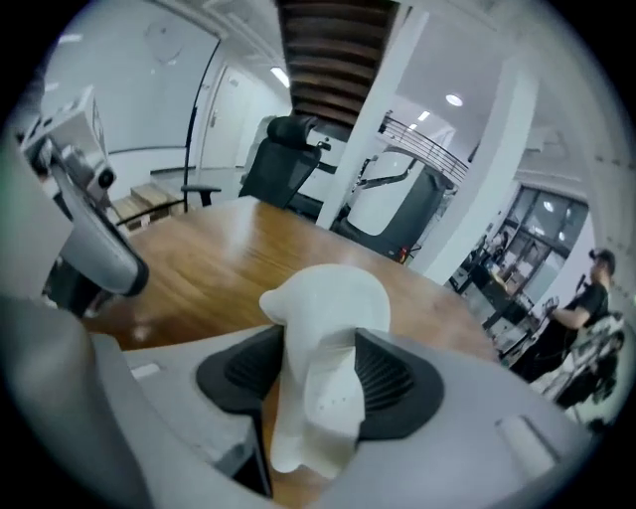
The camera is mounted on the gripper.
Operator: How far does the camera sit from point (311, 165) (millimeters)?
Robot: Roughly 637 millimeters
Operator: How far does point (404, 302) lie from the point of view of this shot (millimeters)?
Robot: Roughly 328 millimeters
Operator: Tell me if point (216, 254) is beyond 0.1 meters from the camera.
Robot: Yes
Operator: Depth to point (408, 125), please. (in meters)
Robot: Roughly 4.142 meters
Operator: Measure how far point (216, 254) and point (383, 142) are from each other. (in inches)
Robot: Roughly 225.9 inches
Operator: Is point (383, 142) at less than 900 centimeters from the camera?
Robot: Yes
